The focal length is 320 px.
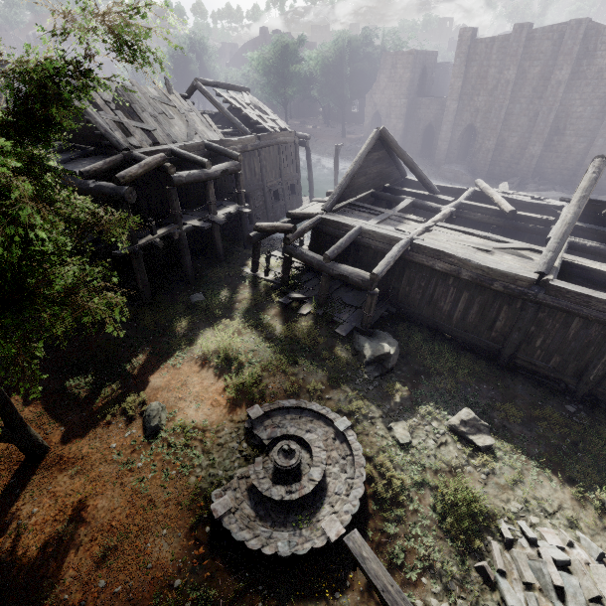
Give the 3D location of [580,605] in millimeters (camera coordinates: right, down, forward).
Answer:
(5588, 6090, 6239)

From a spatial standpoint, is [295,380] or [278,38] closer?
[295,380]

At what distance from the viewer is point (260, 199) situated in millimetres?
23002

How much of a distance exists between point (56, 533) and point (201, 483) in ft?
11.0

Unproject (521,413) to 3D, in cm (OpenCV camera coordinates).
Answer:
(714, 363, 1027)

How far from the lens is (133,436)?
9.57 m

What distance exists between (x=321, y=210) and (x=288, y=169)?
11.5 m

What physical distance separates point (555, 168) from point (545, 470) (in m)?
33.6

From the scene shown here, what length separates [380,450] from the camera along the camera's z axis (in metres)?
9.32

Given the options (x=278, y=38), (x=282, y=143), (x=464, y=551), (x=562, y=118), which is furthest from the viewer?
(x=278, y=38)

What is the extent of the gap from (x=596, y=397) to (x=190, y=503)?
13.2 metres

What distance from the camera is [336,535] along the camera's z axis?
278 inches

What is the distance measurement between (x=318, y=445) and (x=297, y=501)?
141 centimetres

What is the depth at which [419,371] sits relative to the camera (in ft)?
38.7

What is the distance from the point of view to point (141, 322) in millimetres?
13533

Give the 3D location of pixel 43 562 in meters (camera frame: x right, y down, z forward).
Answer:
(-5.82, 5.83, 7.09)

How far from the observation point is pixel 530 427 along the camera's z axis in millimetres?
9981

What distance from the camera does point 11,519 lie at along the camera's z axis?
7784 millimetres

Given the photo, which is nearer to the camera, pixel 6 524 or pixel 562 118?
pixel 6 524

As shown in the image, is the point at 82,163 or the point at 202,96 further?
the point at 202,96

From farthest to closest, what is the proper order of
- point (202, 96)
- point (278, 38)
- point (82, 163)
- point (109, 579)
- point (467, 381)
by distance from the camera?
point (202, 96) → point (278, 38) → point (82, 163) → point (467, 381) → point (109, 579)

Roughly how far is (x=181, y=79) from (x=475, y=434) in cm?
6787

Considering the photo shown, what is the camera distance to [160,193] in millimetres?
16260
